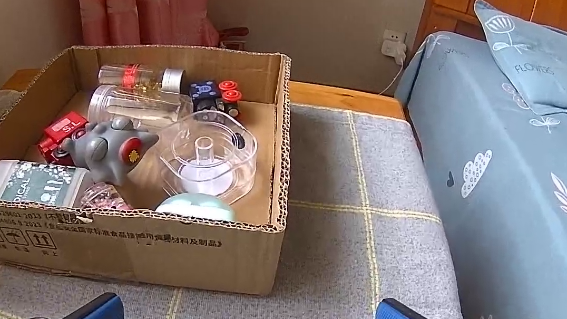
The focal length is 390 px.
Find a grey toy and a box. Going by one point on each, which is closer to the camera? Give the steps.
Grey toy: pixel (110, 150), depth ≈ 27.1 cm
Box: pixel (142, 245), depth ≈ 24.2 cm
Compare the depths: 24.2 < 27.1
Answer: box
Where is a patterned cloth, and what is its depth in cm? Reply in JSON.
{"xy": [364, 238], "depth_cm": 32.9}
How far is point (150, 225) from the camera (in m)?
0.23
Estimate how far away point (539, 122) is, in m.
0.74
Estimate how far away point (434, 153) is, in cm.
99.0
